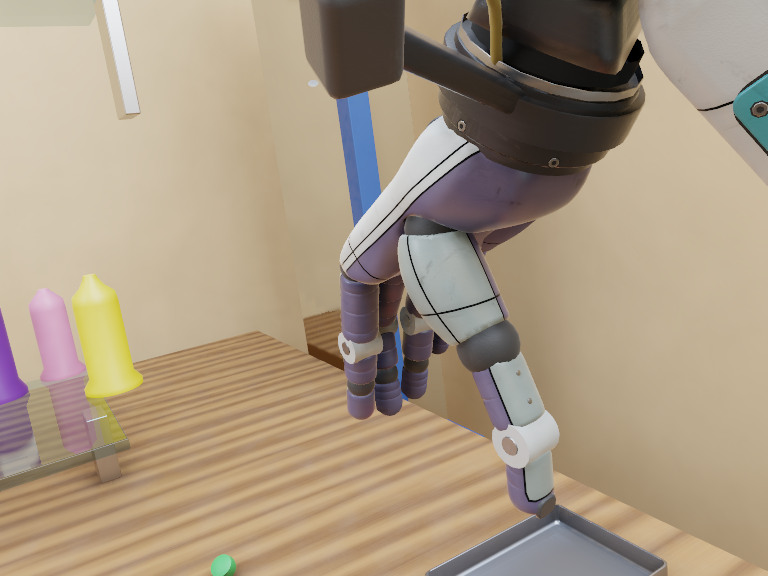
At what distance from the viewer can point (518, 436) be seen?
216 mm

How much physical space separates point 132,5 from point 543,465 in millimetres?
1687

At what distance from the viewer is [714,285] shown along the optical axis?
1109 millimetres

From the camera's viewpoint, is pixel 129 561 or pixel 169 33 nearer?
pixel 129 561

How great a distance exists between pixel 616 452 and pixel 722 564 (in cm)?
81.5

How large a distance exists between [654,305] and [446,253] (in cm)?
112.1

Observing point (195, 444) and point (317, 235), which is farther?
point (317, 235)

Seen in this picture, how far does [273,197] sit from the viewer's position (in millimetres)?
1812

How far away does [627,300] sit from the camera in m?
1.274

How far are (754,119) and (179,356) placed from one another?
60.78 inches

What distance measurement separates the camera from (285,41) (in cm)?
124.3

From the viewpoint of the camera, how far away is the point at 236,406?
3.866 feet

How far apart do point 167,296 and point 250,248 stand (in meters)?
0.261

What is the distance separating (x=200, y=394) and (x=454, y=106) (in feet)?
3.846

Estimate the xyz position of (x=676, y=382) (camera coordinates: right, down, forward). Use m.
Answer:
(0.559, 0.181, 1.218)

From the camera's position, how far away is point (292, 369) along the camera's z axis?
4.427ft

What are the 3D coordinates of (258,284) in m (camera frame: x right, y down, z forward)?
(-0.358, -0.010, 1.817)

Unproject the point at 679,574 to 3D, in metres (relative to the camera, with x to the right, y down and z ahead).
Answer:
(0.276, 0.268, 0.596)

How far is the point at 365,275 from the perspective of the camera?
25.9 cm

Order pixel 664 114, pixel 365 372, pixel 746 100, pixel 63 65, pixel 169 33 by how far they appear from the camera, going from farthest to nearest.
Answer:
pixel 169 33
pixel 63 65
pixel 664 114
pixel 365 372
pixel 746 100

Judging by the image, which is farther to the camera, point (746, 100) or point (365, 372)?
point (365, 372)

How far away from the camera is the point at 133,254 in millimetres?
1634

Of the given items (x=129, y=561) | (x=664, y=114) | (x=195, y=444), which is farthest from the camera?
(x=664, y=114)
